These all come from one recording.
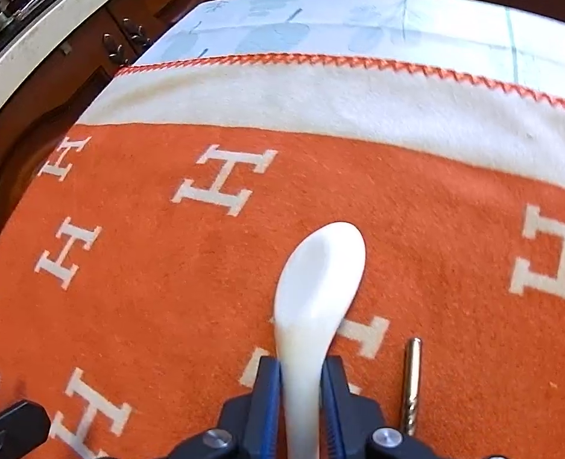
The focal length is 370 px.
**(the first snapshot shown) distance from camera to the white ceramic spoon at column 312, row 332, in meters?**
About 0.12 m.

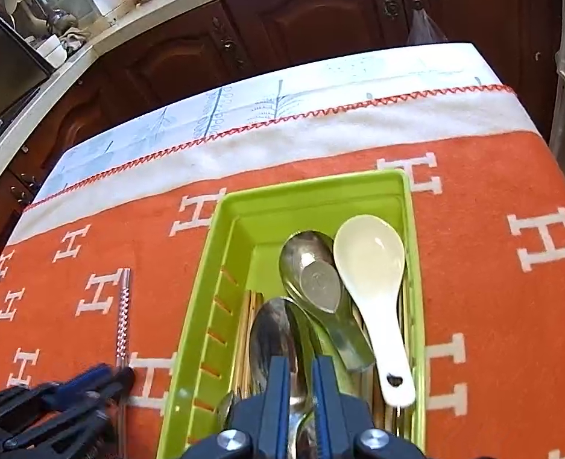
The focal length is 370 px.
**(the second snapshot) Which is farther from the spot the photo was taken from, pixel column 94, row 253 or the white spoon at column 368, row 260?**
The more distant is pixel column 94, row 253.

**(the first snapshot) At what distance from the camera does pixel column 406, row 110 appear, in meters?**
0.19 m.

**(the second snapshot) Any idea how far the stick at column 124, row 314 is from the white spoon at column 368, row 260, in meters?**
approx 0.19 m

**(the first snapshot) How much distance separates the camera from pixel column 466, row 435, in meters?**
The camera is 0.10 m from pixel column 466, row 435.

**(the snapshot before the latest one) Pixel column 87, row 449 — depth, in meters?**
It's roughly 0.14 m from the lens.

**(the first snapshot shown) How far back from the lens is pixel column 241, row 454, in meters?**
Close to 0.07 m.

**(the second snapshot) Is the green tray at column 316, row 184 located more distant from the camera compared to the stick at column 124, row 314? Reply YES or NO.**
NO.

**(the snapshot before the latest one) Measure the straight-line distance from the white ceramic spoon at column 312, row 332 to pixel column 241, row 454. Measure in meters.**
The distance is about 0.06 m.

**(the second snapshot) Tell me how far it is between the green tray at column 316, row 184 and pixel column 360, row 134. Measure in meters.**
That's roughly 0.11 m.

